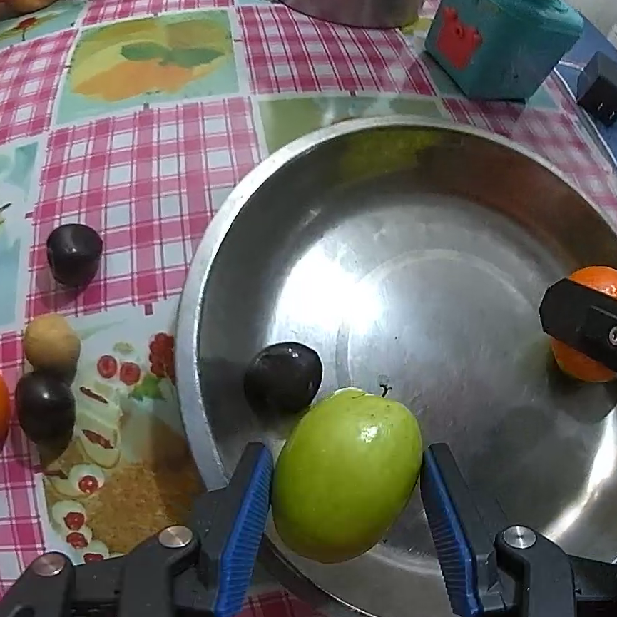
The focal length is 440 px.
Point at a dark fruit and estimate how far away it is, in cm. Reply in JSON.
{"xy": [284, 375], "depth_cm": 15.6}
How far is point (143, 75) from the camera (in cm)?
21.6
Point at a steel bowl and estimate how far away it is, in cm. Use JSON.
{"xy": [403, 246], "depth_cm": 20.7}
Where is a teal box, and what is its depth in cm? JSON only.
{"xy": [498, 37], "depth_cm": 21.0}
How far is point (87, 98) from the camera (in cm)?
20.4
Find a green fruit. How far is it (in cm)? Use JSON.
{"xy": [347, 468], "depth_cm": 10.3}
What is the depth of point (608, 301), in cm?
10.3
